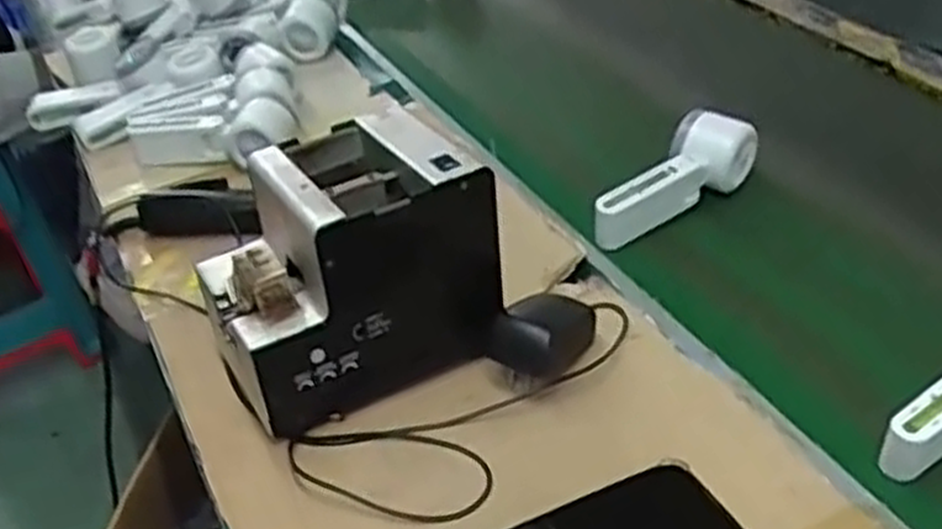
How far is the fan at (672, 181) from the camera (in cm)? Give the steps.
Edge pixels: (604, 251), (744, 120)
Physical size ≈ 15.8 cm
Size in the image = sqrt((744 - 604)^2 + (251 - 120)^2) = 192 px
Focal length ≈ 960 px
Distance = focal length * physical size / size in the image = 960 * 15.8 / 192 = 79.0 cm
